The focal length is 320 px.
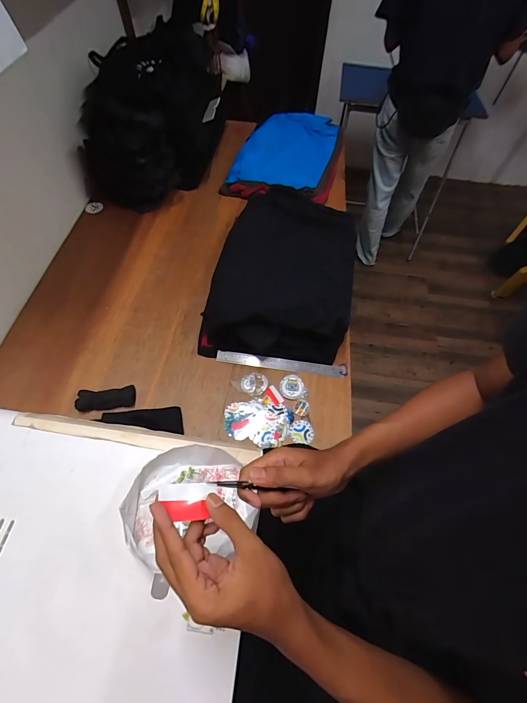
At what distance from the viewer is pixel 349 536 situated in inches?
19.23

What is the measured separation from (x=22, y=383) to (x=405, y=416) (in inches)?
33.22

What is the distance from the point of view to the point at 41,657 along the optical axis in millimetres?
411

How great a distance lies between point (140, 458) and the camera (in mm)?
534

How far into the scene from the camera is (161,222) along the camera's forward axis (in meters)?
1.05

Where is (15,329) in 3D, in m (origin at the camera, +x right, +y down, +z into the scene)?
(-0.666, -0.058, 0.863)

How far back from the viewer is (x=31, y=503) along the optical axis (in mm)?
498

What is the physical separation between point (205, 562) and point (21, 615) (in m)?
0.33

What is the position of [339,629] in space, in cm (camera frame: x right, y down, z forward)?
(7.1, 26.0, 30.1)

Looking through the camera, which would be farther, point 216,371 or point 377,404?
point 377,404

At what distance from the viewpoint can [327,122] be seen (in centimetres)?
132.5

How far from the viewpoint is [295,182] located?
1487 millimetres

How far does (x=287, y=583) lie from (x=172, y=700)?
0.28 m

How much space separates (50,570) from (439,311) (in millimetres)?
2157

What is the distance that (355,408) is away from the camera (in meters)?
1.62

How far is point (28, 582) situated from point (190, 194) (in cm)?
110.4

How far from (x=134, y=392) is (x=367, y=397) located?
1222 millimetres

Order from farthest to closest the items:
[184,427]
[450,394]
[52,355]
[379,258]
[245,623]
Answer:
[379,258] → [52,355] → [184,427] → [450,394] → [245,623]

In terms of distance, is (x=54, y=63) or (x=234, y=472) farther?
(x=54, y=63)

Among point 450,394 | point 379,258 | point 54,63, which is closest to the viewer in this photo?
point 450,394

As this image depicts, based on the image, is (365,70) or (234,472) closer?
(234,472)

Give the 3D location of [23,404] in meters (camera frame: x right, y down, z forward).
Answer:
(-0.554, 0.123, 0.742)

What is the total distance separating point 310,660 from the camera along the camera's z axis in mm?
273
